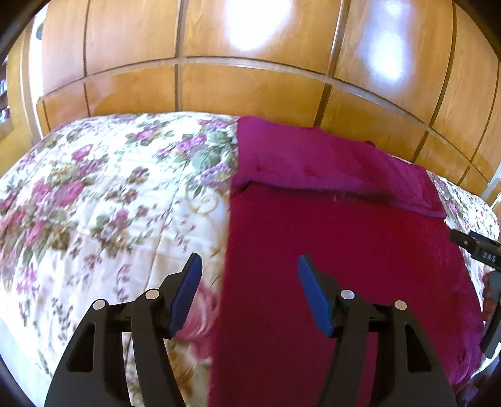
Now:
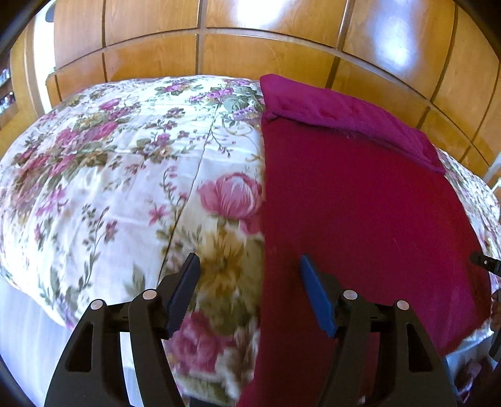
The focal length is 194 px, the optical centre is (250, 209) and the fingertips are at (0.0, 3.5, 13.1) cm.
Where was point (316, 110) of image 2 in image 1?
[297, 167]
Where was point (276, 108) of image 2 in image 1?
[249, 170]
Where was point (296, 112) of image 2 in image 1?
[272, 173]
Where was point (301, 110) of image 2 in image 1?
[279, 169]
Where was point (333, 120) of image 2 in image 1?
[318, 180]
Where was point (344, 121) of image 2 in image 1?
[331, 178]
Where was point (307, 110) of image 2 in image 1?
[286, 169]
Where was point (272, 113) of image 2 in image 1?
[244, 177]
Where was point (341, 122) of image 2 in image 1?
[326, 181]
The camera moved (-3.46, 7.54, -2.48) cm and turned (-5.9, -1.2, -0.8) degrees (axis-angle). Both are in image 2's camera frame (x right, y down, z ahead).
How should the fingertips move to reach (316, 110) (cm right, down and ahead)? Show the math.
Same point in image 1: (297, 167)
Lens distortion: too large to triangulate
Estimated depth ~ 25.8 cm
Right of the camera ~ 10.1 cm
Down from the camera ~ -15.2 cm
From the fingertips = (right, down, depth) - fingertips = (10.1, -15.2, 25.8) - (0.0, 3.5, 13.1) = (10.1, -18.7, 12.7) cm
Between the fingers? no
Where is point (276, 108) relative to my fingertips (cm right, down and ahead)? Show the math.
Same point in image 1: (249, 170)
Lens distortion: too large to triangulate
Estimated depth ~ 25.5 cm
Right of the camera ~ 3.9 cm
Down from the camera ~ -14.7 cm
From the fingertips = (right, down, depth) - fingertips = (3.9, -14.7, 25.5) - (0.0, 3.5, 13.1) = (3.9, -18.2, 12.4) cm
Between the fingers? no
